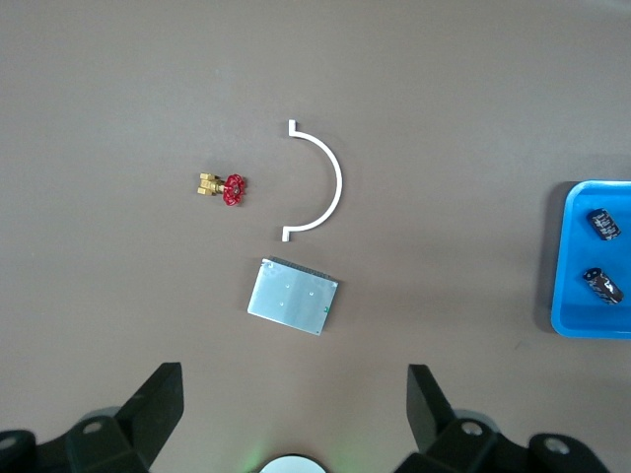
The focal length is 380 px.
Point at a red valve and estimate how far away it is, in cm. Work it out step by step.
Location: (235, 184)
Endpoints: (234, 174), (234, 204)
Size in pixels = 204 - 174 = 30 px
Actual size ≈ 4.7 cm
Depth = focal length * actual size / size in pixels = 380 * 4.7 / 30 = 59.5 cm
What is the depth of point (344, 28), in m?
0.604
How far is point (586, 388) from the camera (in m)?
0.685
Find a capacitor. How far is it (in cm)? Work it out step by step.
Location: (598, 217)
Endpoints: (593, 210), (614, 238)
Size in pixels = sqrt((614 - 593)^2 + (238 - 210)^2) = 35 px
Actual size ≈ 5.4 cm
Depth = focal length * actual size / size in pixels = 380 * 5.4 / 35 = 58.6 cm
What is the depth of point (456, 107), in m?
0.617
